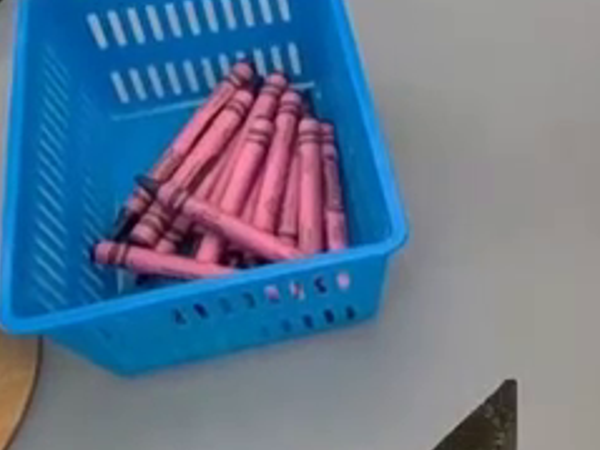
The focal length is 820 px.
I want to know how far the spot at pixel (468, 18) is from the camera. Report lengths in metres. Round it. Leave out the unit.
0.38
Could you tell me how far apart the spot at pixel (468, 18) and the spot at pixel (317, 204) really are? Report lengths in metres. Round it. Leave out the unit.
0.14
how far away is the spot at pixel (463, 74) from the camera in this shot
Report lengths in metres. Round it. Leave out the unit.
0.36
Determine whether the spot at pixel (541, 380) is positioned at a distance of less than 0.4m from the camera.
yes
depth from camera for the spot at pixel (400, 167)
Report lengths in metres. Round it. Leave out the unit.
0.33
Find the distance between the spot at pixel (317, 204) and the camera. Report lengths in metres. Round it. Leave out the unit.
0.30
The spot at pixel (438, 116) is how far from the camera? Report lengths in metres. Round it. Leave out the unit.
0.34
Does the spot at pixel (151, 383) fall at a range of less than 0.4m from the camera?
yes
